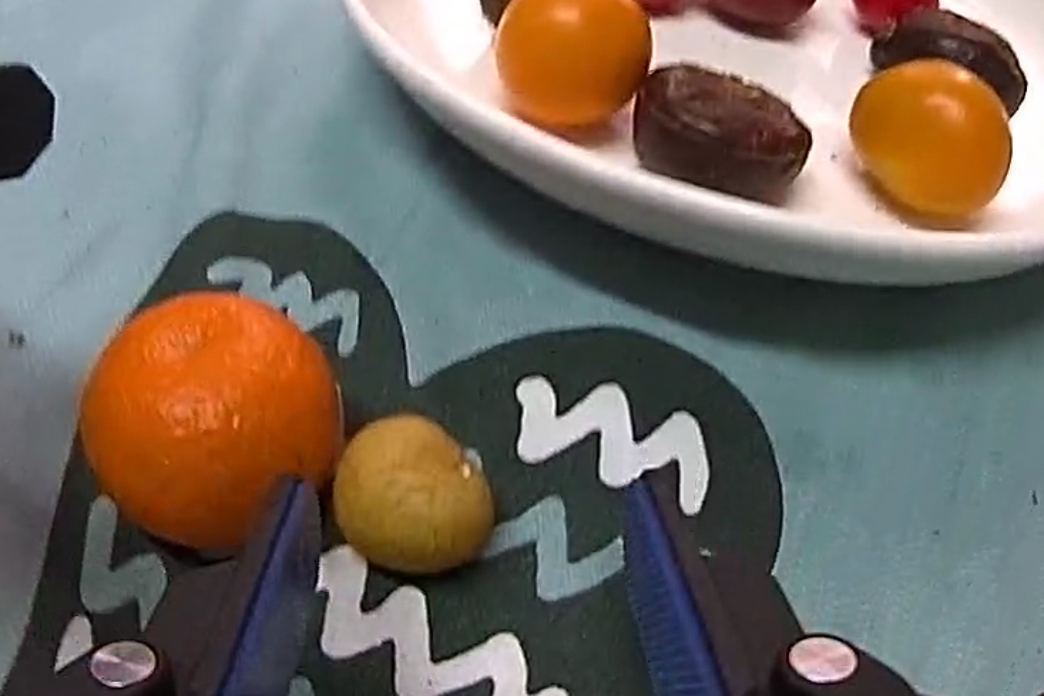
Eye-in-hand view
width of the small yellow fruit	2.9 centimetres
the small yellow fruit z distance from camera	13.8 centimetres
